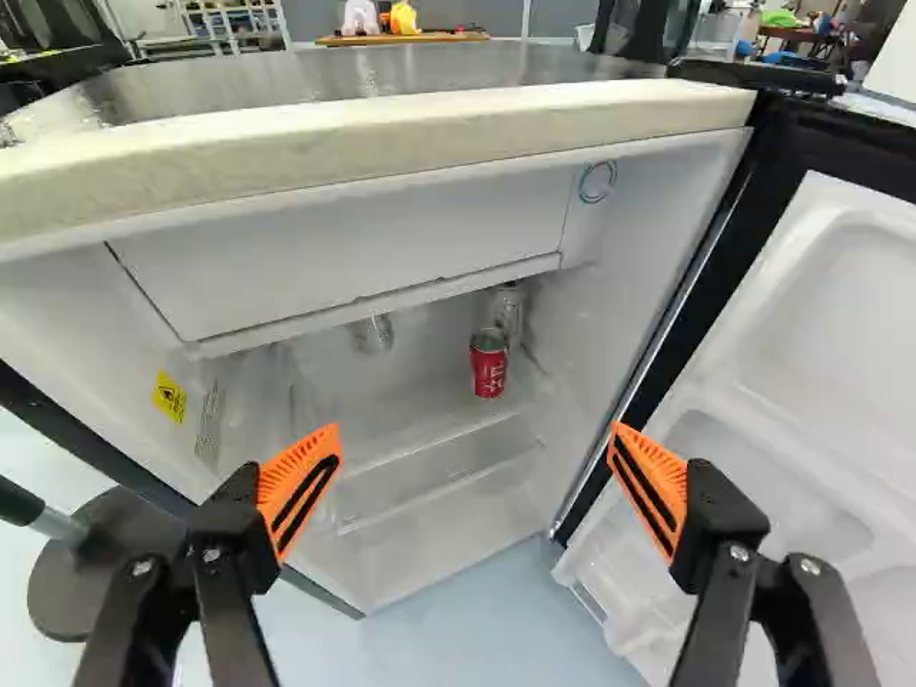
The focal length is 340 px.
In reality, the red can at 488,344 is 2 in wide.
